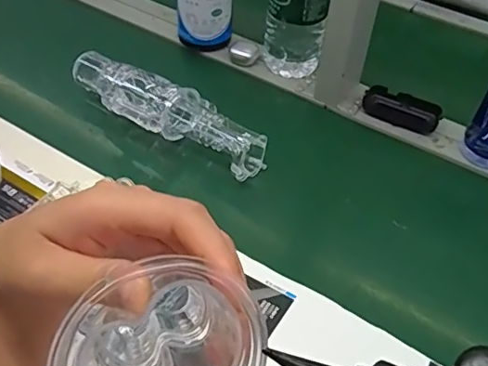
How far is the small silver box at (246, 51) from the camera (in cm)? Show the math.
Opposite edges: (228, 53), (261, 53)
Real span ≈ 5.3 cm
Span in pixels = 261 - 228 = 33 px
Focal length ≈ 520 px
Depth = focal length · real span / span in pixels = 520 · 5.3 / 33 = 83.5 cm
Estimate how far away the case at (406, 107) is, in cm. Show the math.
Opposite edges: (362, 97), (439, 122)
Real span ≈ 11.9 cm
Span in pixels = √((439 - 362)² + (122 - 97)²) = 81 px
Depth = focal length · real span / span in pixels = 520 · 11.9 / 81 = 76.4 cm
